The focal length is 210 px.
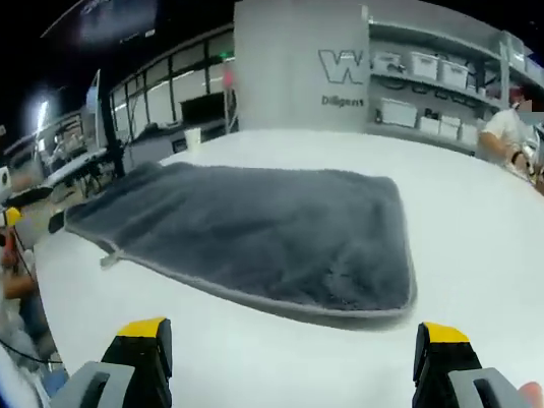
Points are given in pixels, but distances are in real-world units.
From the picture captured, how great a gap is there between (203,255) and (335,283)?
0.142 m

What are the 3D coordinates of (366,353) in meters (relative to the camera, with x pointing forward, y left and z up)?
(0.116, -0.067, -0.107)

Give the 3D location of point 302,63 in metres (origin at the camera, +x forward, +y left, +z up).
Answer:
(2.290, -0.345, 1.796)

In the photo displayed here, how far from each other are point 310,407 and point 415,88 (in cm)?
287.9

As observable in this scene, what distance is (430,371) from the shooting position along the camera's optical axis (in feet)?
0.159

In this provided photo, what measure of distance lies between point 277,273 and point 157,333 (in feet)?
0.435

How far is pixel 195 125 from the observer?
2339mm

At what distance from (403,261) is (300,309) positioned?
116mm

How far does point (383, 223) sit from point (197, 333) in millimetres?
245

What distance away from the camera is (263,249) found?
227 millimetres

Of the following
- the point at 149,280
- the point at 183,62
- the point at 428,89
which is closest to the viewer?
the point at 149,280

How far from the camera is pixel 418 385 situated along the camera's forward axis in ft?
0.166

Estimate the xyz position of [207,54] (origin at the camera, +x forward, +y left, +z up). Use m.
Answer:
(3.029, 1.173, 2.685)

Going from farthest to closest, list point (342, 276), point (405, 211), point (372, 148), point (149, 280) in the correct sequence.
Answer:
point (372, 148) > point (405, 211) > point (149, 280) > point (342, 276)

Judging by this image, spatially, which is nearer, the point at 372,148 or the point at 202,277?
the point at 202,277

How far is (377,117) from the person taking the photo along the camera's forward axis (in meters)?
2.034

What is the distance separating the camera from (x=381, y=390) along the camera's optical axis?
8.7cm

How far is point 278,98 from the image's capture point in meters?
2.533

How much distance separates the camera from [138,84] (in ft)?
12.446

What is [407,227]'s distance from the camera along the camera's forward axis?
25.2cm

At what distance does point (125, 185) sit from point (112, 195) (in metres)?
0.047

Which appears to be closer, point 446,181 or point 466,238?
point 466,238

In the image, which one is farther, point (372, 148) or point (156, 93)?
point (156, 93)
